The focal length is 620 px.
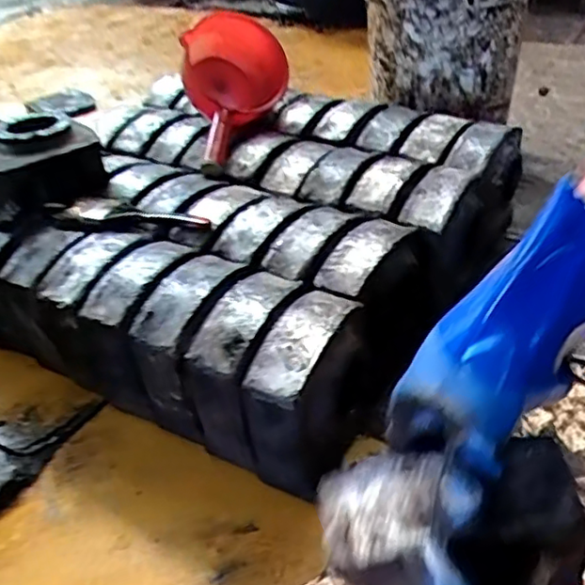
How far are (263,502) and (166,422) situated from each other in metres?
0.15

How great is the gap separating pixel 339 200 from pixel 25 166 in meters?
0.38

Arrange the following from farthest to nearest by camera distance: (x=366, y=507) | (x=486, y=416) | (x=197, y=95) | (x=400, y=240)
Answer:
(x=197, y=95) > (x=400, y=240) > (x=366, y=507) > (x=486, y=416)

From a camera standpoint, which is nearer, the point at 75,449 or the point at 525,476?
the point at 525,476

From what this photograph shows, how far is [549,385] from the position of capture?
14.07 inches

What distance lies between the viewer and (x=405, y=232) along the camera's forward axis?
2.312 feet

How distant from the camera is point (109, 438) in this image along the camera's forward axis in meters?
0.71

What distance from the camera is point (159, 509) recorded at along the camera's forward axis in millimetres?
650

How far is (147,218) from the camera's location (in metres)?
0.74

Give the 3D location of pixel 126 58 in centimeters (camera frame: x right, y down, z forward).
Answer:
(-33.8, -47.6, 124.6)

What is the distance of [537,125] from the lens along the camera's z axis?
1165 mm

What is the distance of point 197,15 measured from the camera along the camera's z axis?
128.3cm

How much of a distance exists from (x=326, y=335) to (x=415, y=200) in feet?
0.81

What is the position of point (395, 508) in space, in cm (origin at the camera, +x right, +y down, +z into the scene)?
(6.4, 13.3, 38.2)

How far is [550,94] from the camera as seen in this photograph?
4.045 feet

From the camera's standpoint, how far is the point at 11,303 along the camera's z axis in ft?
2.43

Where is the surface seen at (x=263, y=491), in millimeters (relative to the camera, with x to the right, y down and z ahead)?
(-31, 212, 657)

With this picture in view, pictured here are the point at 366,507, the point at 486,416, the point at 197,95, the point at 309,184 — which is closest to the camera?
the point at 486,416

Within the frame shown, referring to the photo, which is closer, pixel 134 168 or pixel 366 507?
pixel 366 507

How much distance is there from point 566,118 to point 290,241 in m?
0.77

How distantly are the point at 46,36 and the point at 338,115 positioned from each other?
818 mm

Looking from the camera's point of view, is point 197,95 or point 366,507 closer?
point 366,507

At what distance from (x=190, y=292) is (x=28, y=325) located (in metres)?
0.25
